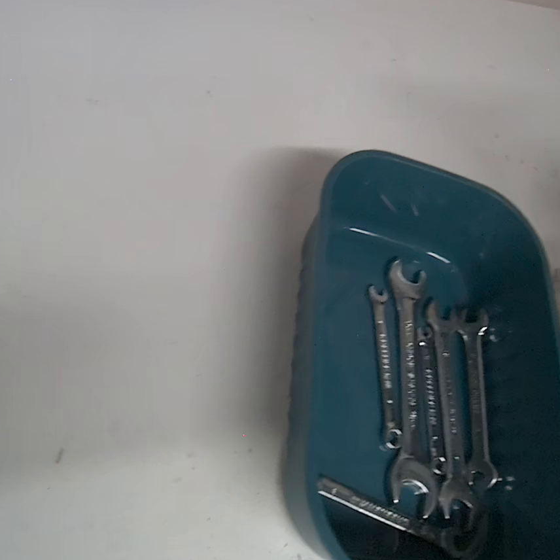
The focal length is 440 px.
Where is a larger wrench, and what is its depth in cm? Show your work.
Location: (410, 473)
Opposite edges: (413, 280), (413, 489)
Apparent size = 489 − 280 = 209 px
True size ≈ 14.2 cm
Distance from the camera = focal length × true size / apparent size = 440 × 14.2 / 209 = 29.9 cm
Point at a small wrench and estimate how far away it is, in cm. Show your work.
Location: (375, 293)
Opposite edges: (378, 289), (392, 448)
Apparent size = √((392 − 378)² + (448 − 289)²) = 160 px
True size ≈ 10.6 cm
Distance from the camera = focal length × true size / apparent size = 440 × 10.6 / 160 = 29.1 cm
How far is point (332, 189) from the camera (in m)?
0.262
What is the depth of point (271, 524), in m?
0.252
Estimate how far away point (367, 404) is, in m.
0.292
